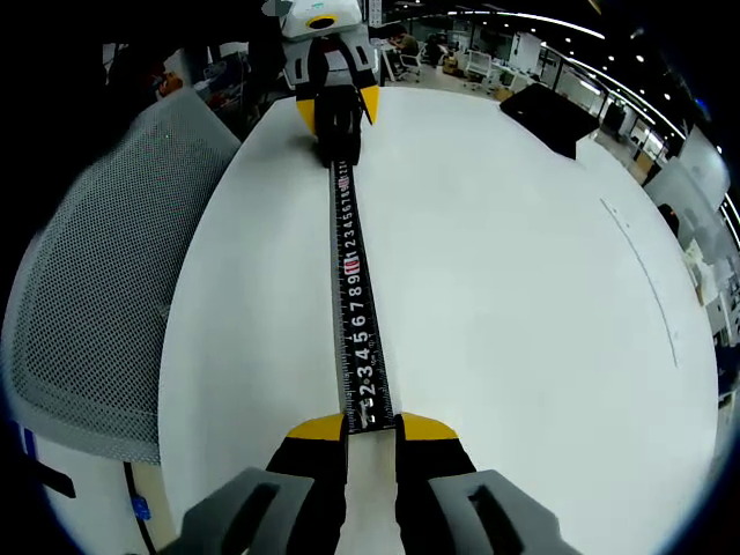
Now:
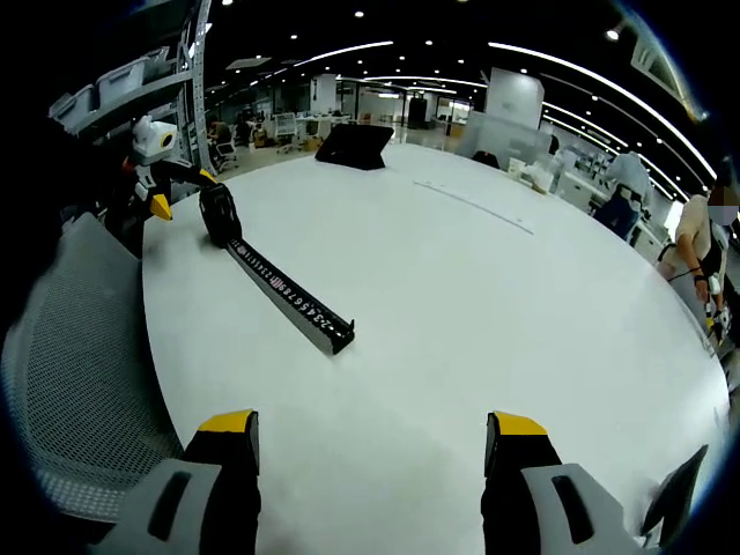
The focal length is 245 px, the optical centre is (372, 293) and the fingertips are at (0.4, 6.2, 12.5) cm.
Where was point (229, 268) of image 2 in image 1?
[318, 195]
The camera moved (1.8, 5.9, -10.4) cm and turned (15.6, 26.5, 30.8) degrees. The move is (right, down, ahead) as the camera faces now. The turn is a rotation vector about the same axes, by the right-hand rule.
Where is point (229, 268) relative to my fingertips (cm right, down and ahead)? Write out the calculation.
Same point in image 1: (318, 195)
Lens distortion: too large to triangulate
Estimated depth ≈ 26.9 cm
Right of the camera ≈ -17.9 cm
Down from the camera ≈ -3.1 cm
Offset = (right, down, depth) − fingertips = (-17.9, -3.1, 26.9) − (0.4, 6.2, 12.5) = (-18.3, -9.3, 14.4) cm
Would the fingertips close on that exact spot? no
